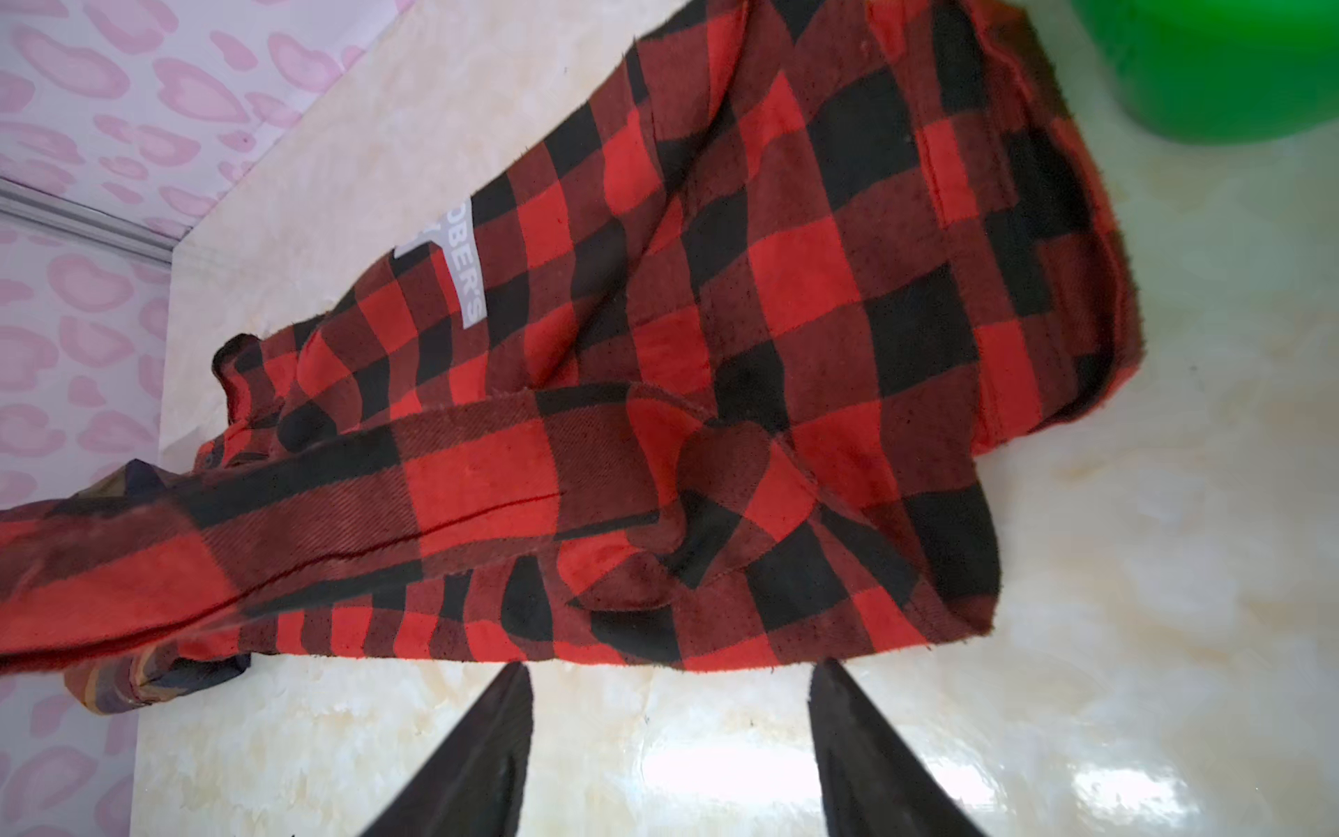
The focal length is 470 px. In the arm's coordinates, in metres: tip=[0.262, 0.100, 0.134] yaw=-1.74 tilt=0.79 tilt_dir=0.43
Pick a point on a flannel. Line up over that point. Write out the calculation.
Flannel: at (806, 277)
Spot straight below the gripper: (794, 593)
Gap right in the image ≈ 0.011 m
Gap up in the image ≈ 0.124 m
Image right, in the arm's axes = (cos(yaw), sin(yaw)) = (cos(-1.74), sin(-1.74)) = (-0.168, -0.986)
Image up, in the arm's axes = (-sin(yaw), cos(yaw)) = (0.986, -0.168)
Move = gap right × image right + gap up × image up = 0.011 × (-0.168, -0.986) + 0.124 × (0.986, -0.168) = (0.120, -0.032) m
New position = tip + move = (0.262, 0.100) + (0.120, -0.032) = (0.382, 0.068) m
Length of the move = √(0.120² + (-0.032)²) = 0.124 m
Already lined up (within 0.02 m)? 0.124 ≥ 0.02, so no
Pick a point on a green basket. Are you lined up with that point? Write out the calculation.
Green basket: at (1224, 71)
Spot straight below the gripper: (794, 593)
Gap right in the image ≈ 0.124 m
Gap up in the image ≈ 0.135 m
Image right, in the arm's axes = (cos(yaw), sin(yaw)) = (cos(-1.74), sin(-1.74)) = (-0.168, -0.986)
Image up, in the arm's axes = (-sin(yaw), cos(yaw)) = (0.986, -0.168)
Move = gap right × image right + gap up × image up = 0.124 × (-0.168, -0.986) + 0.135 × (0.986, -0.168) = (0.112, -0.145) m
New position = tip + move = (0.262, 0.100) + (0.112, -0.145) = (0.374, -0.045) m
Length of the move = √(0.112² + (-0.145)²) = 0.183 m
Lined up (within 0.02 m)? 0.183 ≥ 0.02, so no
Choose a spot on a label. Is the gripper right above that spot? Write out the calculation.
Label: at (448, 234)
Spot straight below the gripper: (794, 593)
Gap right in the image ≈ -0.213 m
Gap up in the image ≈ 0.198 m
Image right, in the arm's axes = (cos(yaw), sin(yaw)) = (cos(-1.74), sin(-1.74)) = (-0.168, -0.986)
Image up, in the arm's axes = (-sin(yaw), cos(yaw)) = (0.986, -0.168)
Move = gap right × image right + gap up × image up = -0.213 × (-0.168, -0.986) + 0.198 × (0.986, -0.168) = (0.231, 0.177) m
New position = tip + move = (0.262, 0.100) + (0.231, 0.177) = (0.493, 0.277) m
Length of the move = √(0.231² + 0.177²) = 0.291 m
Lined up (within 0.02 m)? 0.291 ≥ 0.02, so no
